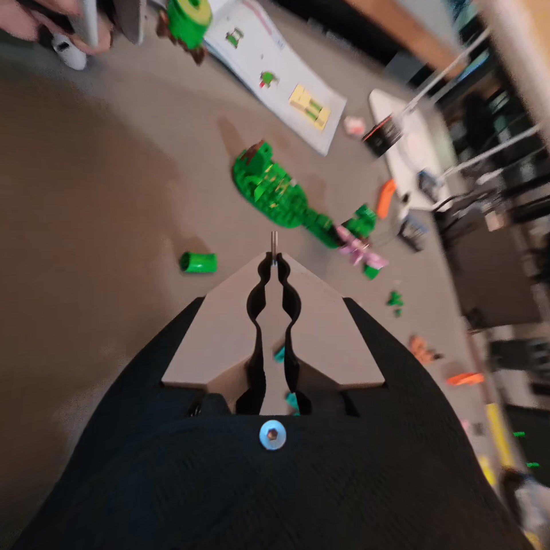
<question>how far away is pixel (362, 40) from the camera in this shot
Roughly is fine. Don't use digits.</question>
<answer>forty-four centimetres</answer>
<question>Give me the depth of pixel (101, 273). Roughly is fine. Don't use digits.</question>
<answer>sixteen centimetres</answer>
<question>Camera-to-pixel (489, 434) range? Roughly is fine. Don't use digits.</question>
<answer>thirty-five centimetres</answer>
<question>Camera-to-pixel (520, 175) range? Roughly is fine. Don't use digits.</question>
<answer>one hundred sixty-one centimetres</answer>
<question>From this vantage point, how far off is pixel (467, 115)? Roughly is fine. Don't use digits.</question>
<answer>one hundred sixty-five centimetres</answer>
